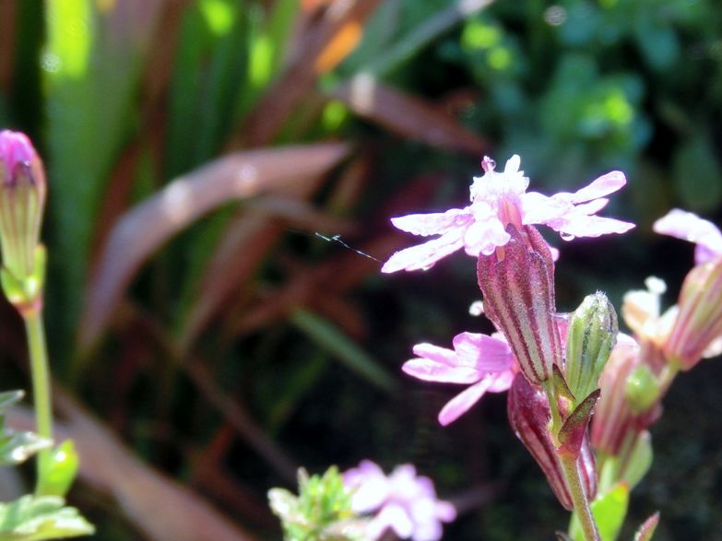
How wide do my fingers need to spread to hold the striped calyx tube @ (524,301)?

0.6 cm

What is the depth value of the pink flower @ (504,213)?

13.7 cm

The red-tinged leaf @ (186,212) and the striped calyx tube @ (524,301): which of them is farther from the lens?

the red-tinged leaf

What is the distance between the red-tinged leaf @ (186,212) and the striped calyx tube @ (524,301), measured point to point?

18.4 cm

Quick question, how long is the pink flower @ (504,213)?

2.2 cm

